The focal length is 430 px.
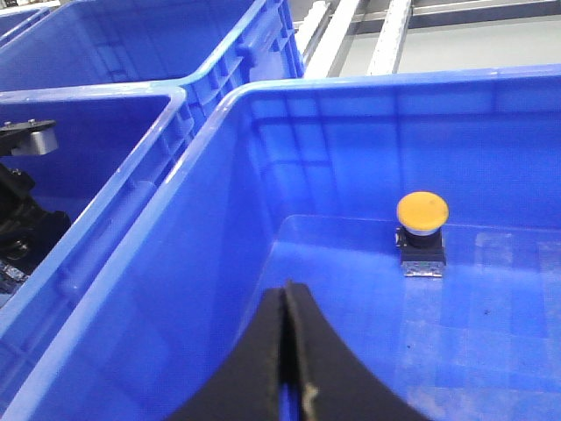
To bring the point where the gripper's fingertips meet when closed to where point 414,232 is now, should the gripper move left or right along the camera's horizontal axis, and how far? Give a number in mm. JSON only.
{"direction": "right", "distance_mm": 98}

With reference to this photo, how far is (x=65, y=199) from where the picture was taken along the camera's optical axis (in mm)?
557

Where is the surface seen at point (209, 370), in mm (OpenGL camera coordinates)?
(-59, -134, -341)

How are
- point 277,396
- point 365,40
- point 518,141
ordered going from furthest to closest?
point 365,40 → point 518,141 → point 277,396

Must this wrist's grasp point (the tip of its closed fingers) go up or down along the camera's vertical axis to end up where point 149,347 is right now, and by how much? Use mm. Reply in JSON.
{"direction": "down", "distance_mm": 61}

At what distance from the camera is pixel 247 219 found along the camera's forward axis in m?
0.39

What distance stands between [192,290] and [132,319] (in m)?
0.06

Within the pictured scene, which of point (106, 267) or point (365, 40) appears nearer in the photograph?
point (106, 267)

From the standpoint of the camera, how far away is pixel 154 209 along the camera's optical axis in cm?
28.8

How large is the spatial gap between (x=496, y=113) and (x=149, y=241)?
256 millimetres

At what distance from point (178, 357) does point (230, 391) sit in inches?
9.98

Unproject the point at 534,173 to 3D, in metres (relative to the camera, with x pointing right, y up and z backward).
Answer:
(0.193, 0.022, -0.335)

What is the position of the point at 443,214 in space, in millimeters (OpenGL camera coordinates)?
(118, -10, -321)

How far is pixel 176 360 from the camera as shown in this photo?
0.983ft

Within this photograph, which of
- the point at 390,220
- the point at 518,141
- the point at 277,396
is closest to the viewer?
the point at 277,396

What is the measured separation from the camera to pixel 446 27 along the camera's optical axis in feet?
2.56

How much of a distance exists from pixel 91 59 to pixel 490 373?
0.72 metres

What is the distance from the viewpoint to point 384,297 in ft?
1.21

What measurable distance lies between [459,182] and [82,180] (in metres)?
0.42

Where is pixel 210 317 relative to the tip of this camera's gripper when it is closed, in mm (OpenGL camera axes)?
(-58, -60, -221)

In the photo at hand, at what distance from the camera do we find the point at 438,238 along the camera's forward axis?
337 millimetres

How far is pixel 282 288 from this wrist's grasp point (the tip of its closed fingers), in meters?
0.01

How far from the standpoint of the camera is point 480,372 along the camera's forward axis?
0.31 meters

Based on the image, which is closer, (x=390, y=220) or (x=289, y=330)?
(x=289, y=330)

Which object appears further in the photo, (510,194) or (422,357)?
(510,194)

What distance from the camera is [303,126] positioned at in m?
0.37

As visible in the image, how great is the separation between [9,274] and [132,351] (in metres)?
0.28
